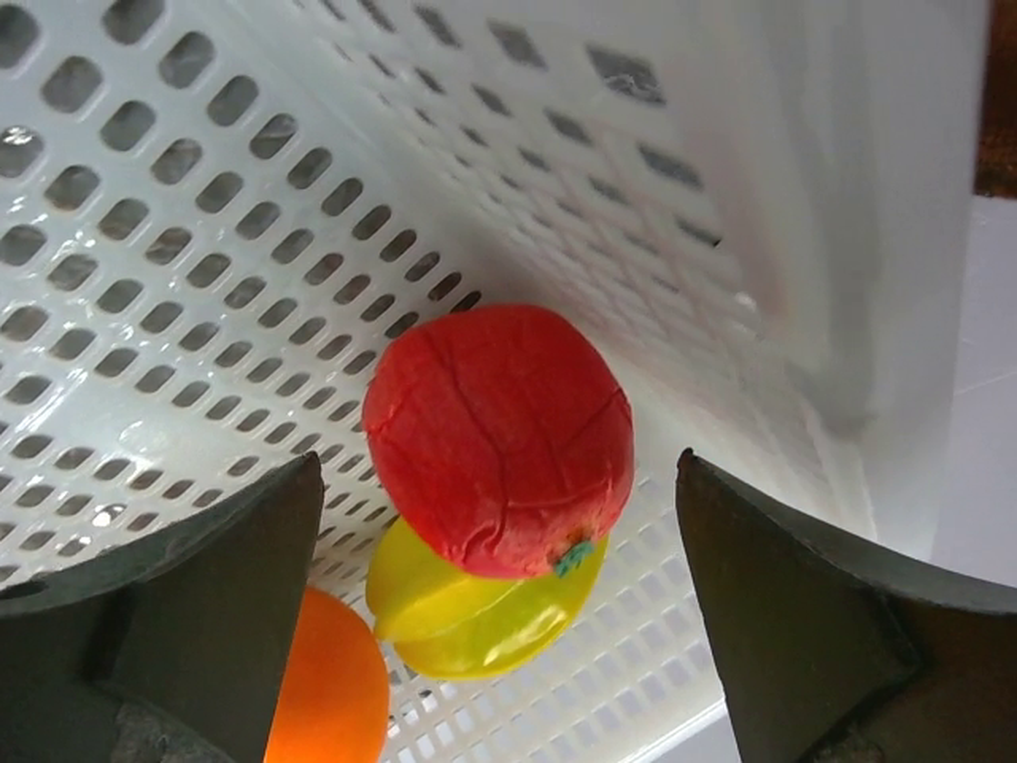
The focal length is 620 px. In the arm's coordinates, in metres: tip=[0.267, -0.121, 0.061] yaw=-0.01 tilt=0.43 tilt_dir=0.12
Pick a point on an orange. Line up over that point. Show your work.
Orange: pixel (326, 685)
Spot straight below the gripper: (497, 469)
Offset right in the picture ≈ -0.057 m
Offset up in the picture ≈ -0.066 m
Picture right, in the arm's axes = (cos(yaw), sin(yaw)) = (cos(-0.01), sin(-0.01)) = (1.000, -0.010)
Picture up, in the arm's axes = (-sin(yaw), cos(yaw)) = (0.010, 1.000)
Move = offset right · picture right + offset up · picture up = -0.057 · (1.000, -0.010) + (-0.066) · (0.010, 1.000) = (-0.058, -0.065) m
New position = tip + move = (0.267, -0.121) + (-0.058, -0.065) = (0.209, -0.186) m
Distance to move = √((-0.058)² + (-0.065)²) = 0.087 m
Already lined up (within 0.02 m)? 0.087 ≥ 0.02, so no
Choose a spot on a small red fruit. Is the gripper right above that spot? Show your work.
Small red fruit: pixel (501, 436)
Spot straight below the gripper: (497, 469)
Offset right in the picture ≈ -0.001 m
Offset up in the picture ≈ 0.019 m
Picture right, in the arm's axes = (cos(yaw), sin(yaw)) = (cos(-0.01), sin(-0.01)) = (1.000, -0.010)
Picture up, in the arm's axes = (-sin(yaw), cos(yaw)) = (0.010, 1.000)
Move = offset right · picture right + offset up · picture up = -0.001 · (1.000, -0.010) + 0.019 · (0.010, 1.000) = (-0.001, 0.019) m
New position = tip + move = (0.267, -0.121) + (-0.001, 0.019) = (0.266, -0.102) m
Distance to move = √((-0.001)² + 0.019²) = 0.019 m
Lined up (within 0.02 m)? 0.019 < 0.02, so yes
